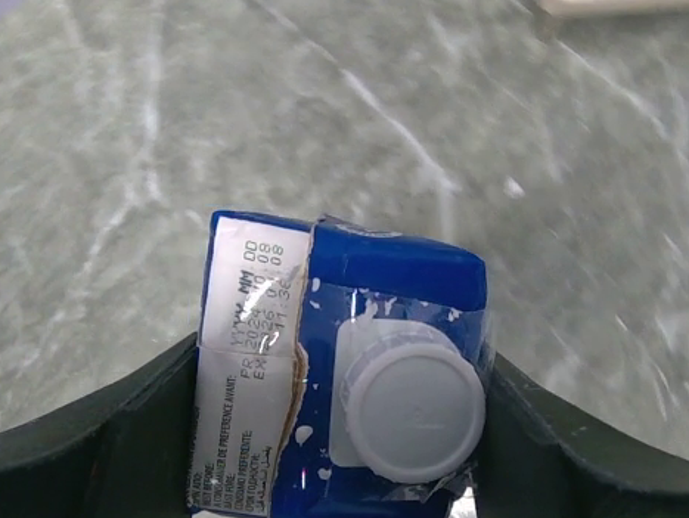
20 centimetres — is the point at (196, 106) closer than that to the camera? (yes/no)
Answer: No.
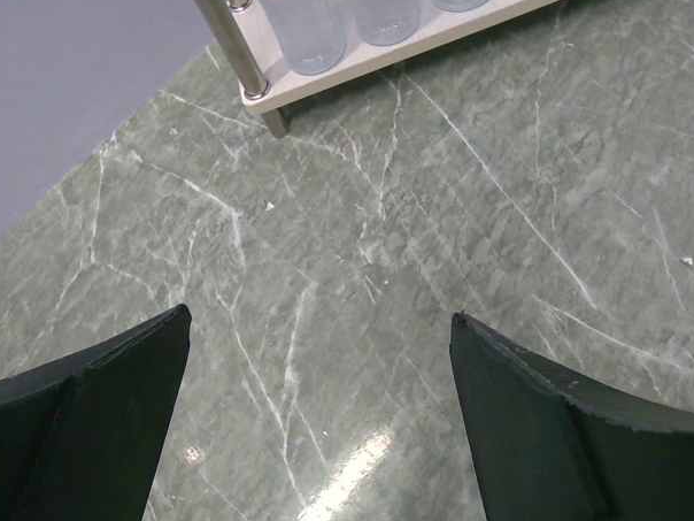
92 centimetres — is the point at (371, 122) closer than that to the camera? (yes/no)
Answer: Yes.
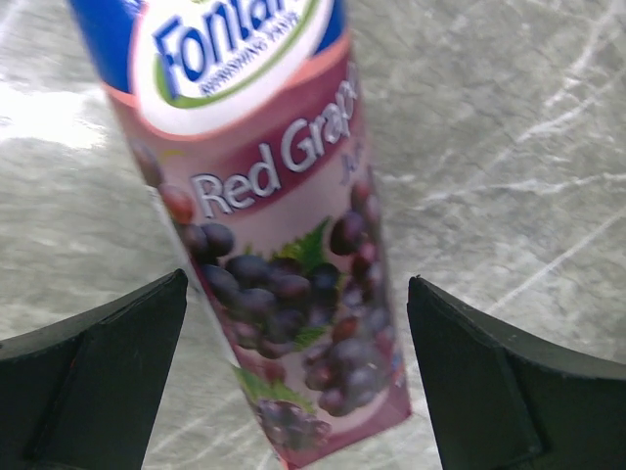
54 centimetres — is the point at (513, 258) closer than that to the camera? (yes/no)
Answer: Yes.
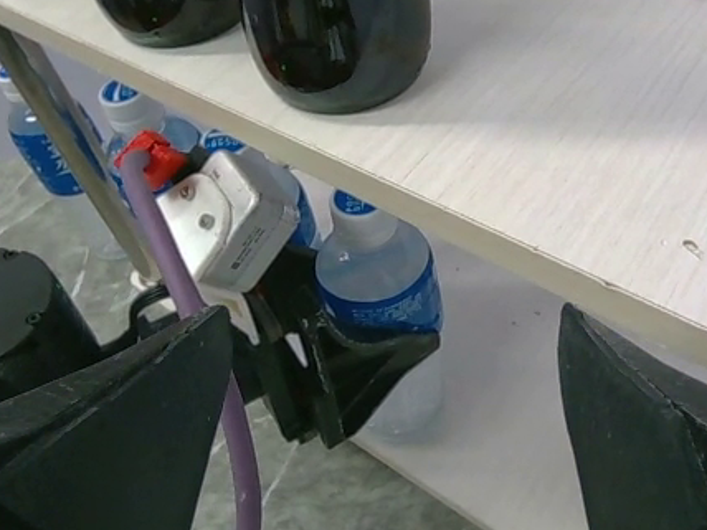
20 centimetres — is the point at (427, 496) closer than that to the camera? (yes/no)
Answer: No.
